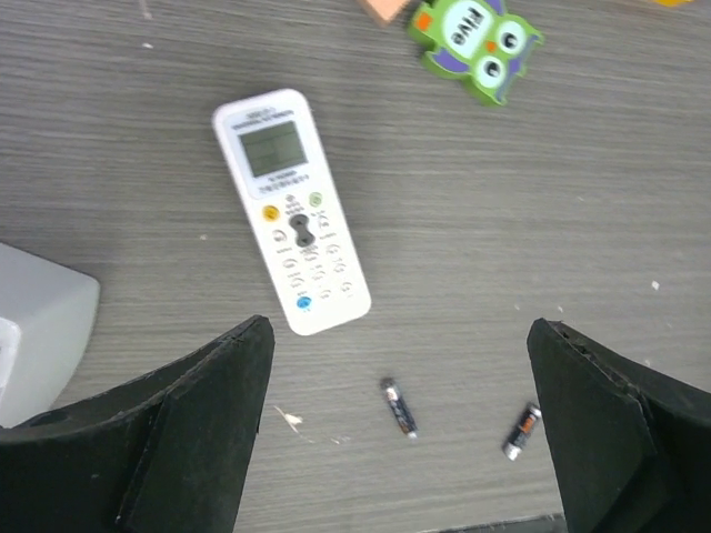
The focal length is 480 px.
Q1. Which direction and how far sideways to align the fingertips with the remote control seen at (263, 124) in centimeters?
A1. Left 7.6 cm.

Q2. How far in front of the tool tip does the remote control seen at (263, 124) sit along the gripper's pointing direction, ignoring sideways offset in centimeters?
A2. ~13.2 cm.

